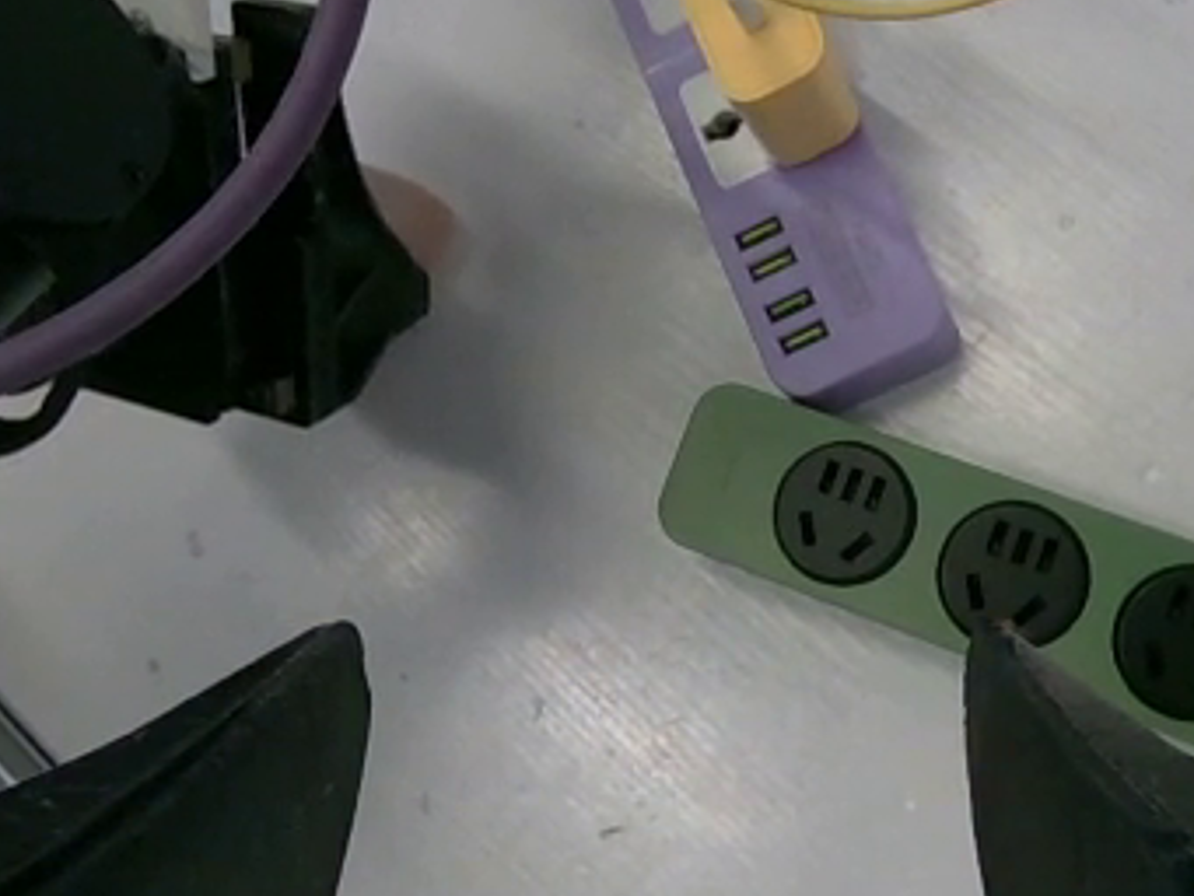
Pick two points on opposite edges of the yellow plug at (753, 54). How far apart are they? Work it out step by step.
Physical size ≈ 2.9 cm
Endpoints: (713, 75), (822, 21)
Size in the image = √((822 - 713)² + (75 - 21)²) = 122 px
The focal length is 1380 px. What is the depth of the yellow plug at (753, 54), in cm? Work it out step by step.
Depth = focal length × physical size / size in the image = 1380 × 2.9 / 122 = 32.8 cm
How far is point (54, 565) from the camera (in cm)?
45.4
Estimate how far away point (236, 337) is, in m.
0.32
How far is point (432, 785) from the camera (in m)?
0.41
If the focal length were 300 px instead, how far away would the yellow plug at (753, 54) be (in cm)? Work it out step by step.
Depth = focal length × physical size / size in the image = 300 × 2.9 / 122 = 7.1 cm
